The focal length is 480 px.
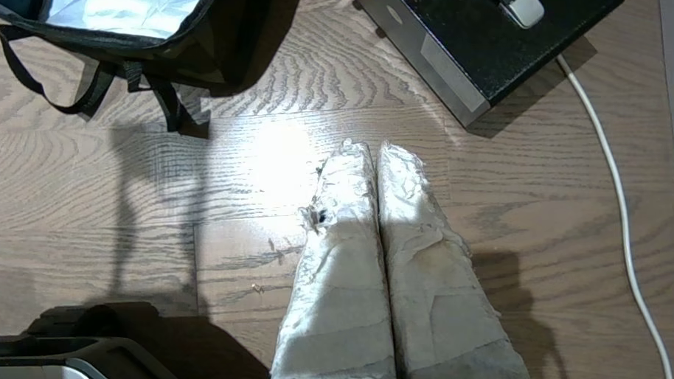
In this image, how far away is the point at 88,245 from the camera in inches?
24.50

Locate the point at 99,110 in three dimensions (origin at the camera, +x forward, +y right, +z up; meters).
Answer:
(0.632, -0.319, 0.105)

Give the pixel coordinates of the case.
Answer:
(477,7)

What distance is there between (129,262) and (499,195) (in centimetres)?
48.4

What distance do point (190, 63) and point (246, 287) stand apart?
0.928 ft

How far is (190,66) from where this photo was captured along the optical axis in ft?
1.74

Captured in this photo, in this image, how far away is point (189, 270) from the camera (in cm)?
61.4

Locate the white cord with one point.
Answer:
(624, 228)

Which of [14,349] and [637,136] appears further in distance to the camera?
[637,136]

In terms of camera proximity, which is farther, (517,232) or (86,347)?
(517,232)

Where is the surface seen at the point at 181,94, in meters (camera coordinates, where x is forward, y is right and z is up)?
(0.629, -0.208, 0.126)

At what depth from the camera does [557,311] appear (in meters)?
0.59

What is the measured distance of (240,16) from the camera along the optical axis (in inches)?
21.83

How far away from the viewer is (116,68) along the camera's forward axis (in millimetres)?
627

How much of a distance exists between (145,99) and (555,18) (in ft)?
1.64

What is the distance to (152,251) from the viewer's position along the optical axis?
61.8 centimetres

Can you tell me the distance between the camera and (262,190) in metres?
0.62

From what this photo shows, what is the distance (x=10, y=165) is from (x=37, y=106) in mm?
88

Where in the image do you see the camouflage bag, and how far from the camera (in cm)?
[204, 44], 49.6 cm
